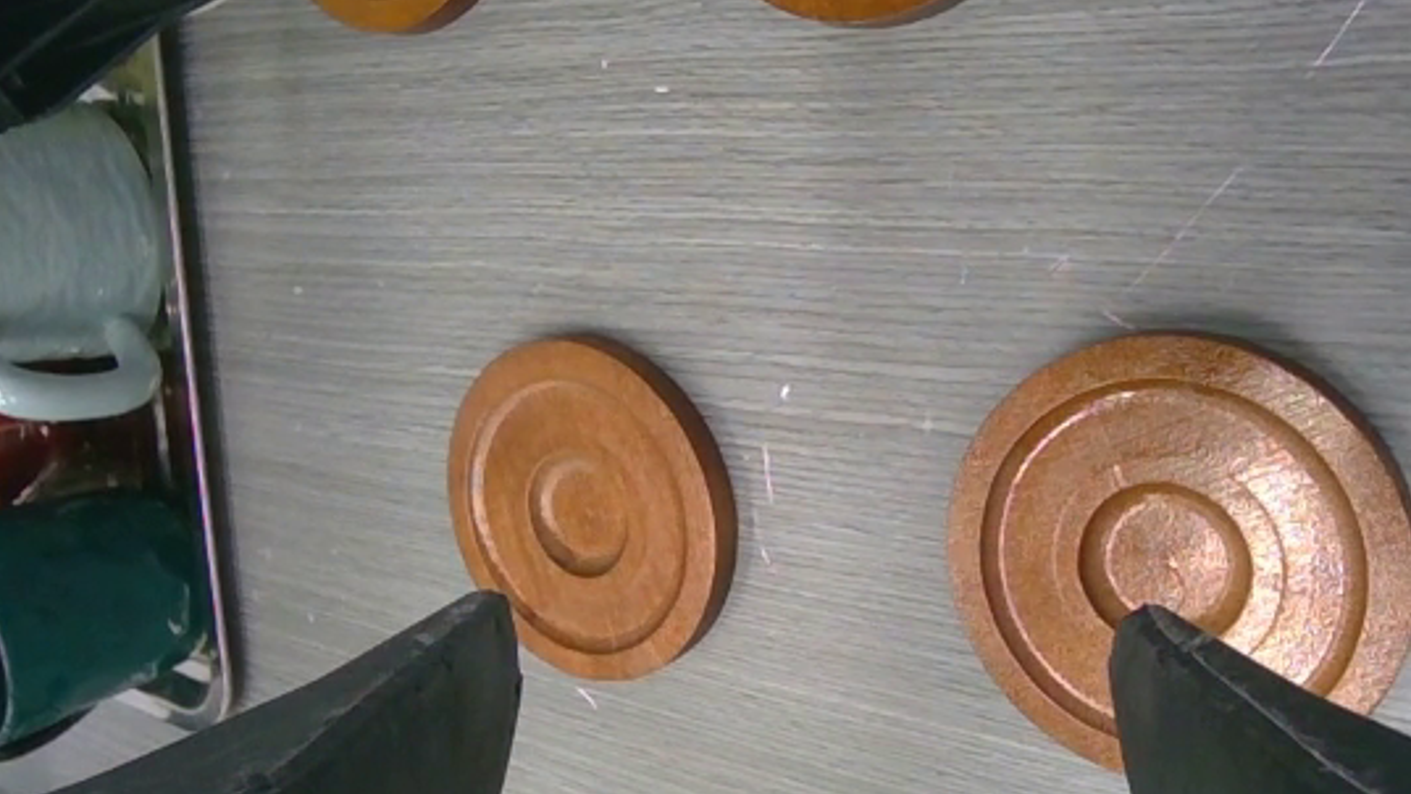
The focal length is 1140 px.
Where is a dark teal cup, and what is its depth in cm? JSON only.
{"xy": [40, 592], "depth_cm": 42.3}
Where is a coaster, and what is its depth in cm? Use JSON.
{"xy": [1178, 485], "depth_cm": 26.3}
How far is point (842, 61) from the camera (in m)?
0.289
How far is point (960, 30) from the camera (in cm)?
27.3
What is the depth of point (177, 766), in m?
0.089
